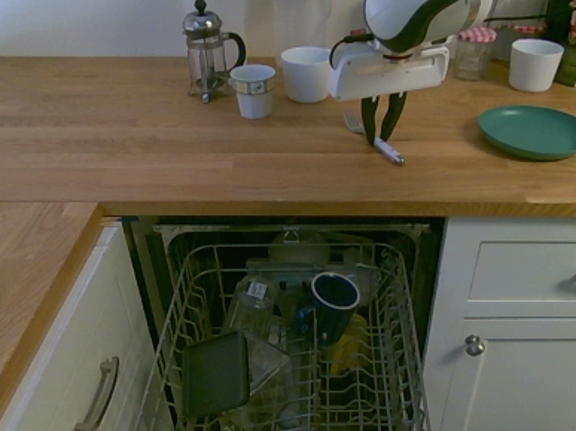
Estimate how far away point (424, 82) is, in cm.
94.6
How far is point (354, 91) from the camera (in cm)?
90.5
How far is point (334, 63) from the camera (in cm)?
87.4
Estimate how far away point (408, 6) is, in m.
0.688
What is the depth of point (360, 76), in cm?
89.1
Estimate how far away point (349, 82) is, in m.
0.890
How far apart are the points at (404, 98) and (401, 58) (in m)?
0.091
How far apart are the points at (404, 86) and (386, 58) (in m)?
0.070
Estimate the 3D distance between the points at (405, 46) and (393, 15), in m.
0.042
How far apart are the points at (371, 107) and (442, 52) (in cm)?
13.6
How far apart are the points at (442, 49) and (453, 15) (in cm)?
17.8
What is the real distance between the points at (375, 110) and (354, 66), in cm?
10.1
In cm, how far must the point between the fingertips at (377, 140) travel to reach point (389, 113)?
5.1
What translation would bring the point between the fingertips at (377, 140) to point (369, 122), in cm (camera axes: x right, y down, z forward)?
-1.7, -1.9, -4.7
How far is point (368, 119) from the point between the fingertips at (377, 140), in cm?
6.1
